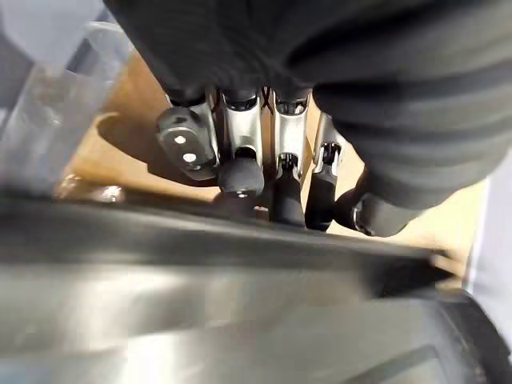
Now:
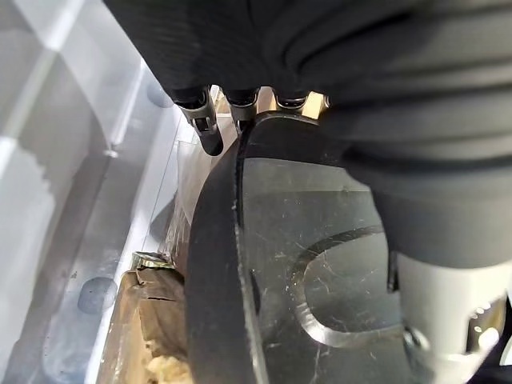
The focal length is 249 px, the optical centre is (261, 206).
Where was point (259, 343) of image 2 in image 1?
moved
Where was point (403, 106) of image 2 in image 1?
on the gripper
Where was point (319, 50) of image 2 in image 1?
on the gripper
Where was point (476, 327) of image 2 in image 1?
moved
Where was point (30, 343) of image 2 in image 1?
out of view
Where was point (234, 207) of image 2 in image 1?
moved
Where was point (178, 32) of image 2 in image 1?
on the gripper
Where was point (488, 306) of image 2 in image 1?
moved
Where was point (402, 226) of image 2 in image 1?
on the gripper
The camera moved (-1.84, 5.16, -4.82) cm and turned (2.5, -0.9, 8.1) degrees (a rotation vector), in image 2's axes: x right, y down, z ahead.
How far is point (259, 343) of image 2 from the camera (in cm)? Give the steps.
Match in image 1: it moved, so can't triangulate
Estimated depth ≈ 7.7 cm
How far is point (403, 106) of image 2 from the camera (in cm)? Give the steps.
Match in image 1: it moves with the camera, so can't triangulate
Estimated depth ≈ 4.9 cm
